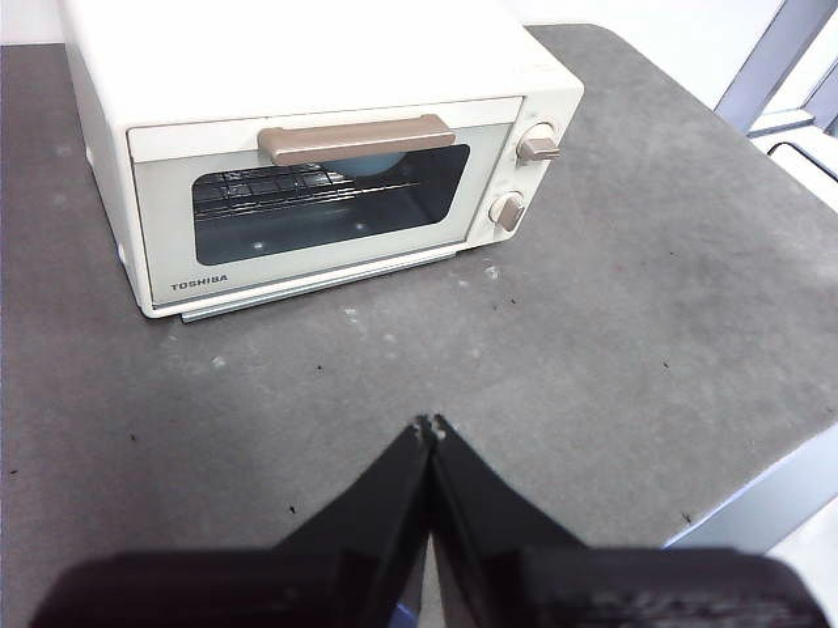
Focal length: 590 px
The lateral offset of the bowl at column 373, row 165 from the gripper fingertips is 45 mm left.
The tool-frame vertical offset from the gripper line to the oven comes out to 39 mm up.
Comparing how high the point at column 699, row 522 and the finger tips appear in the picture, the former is lower.
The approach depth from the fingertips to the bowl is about 380 mm.
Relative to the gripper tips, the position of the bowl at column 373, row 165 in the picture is higher.
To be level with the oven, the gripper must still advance 284 mm.
